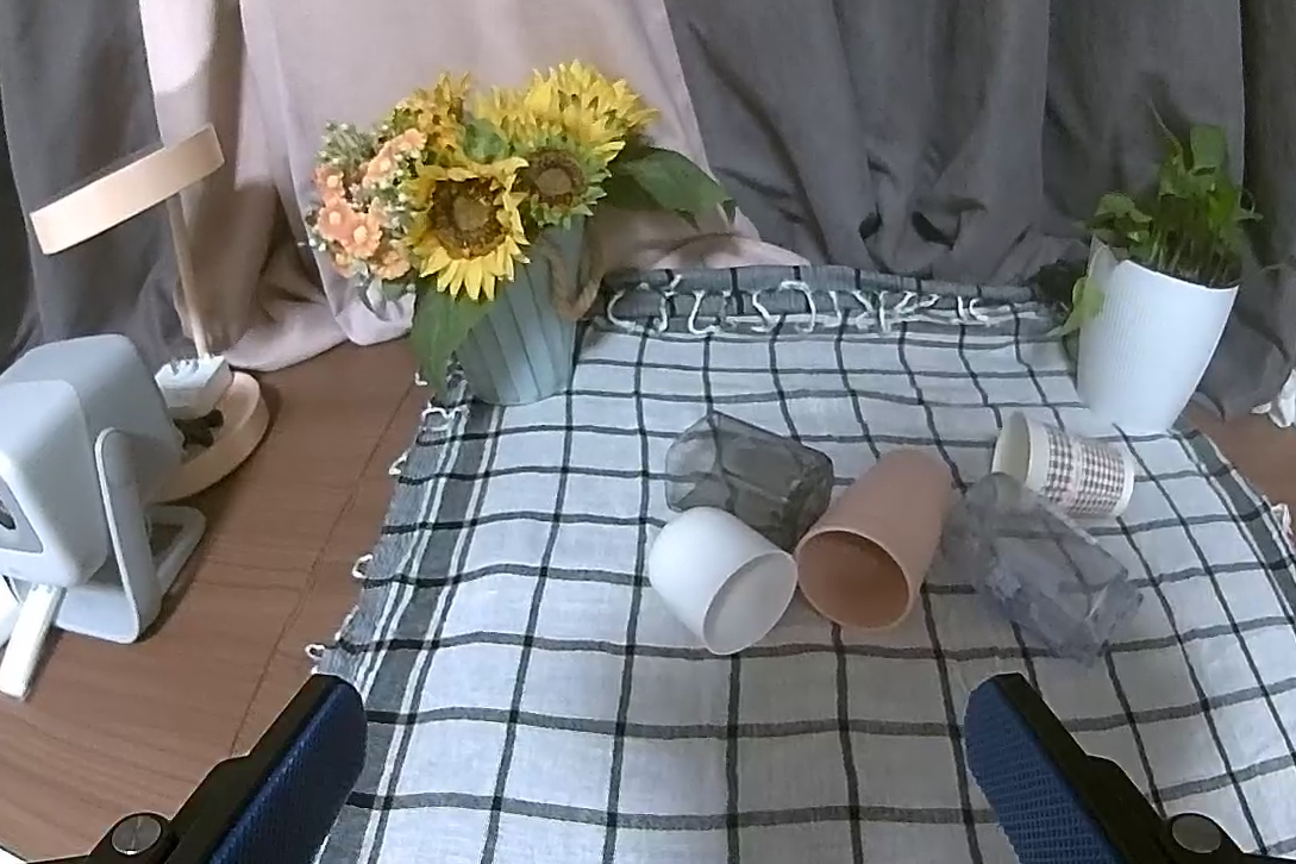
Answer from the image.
Does the width of the white cup near <722, 576> exceed 7.7 inches? Reply YES or NO.
Answer: NO
Could you estimate how far the white cup near <722, 576> is from the camera? Answer in inches. Roughly is fine. Leave out the unit.
Answer: 15
How much is the distance from the white cup near <722, 576> to the grey projector near <44, 475>? Answer in inches. Roughly is fine. Leave out the unit.
Answer: 16
